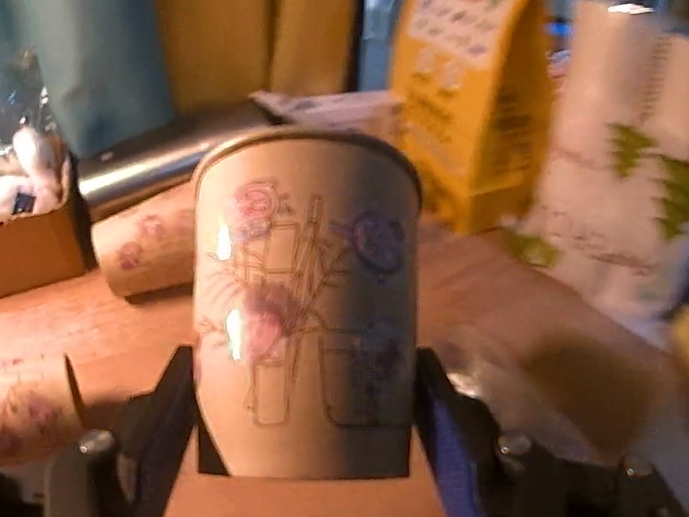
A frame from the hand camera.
Query: To centre the yellow bag at pixel (x=470, y=50) in the shot, which way should the camera pan, left or right?
Result: right
Query: If a lidar swept both from the same distance, which of the flower-printed paper cup at pixel (x=306, y=219) or the yellow bag at pixel (x=470, y=50) would it hit with fewer beams?
Result: the flower-printed paper cup
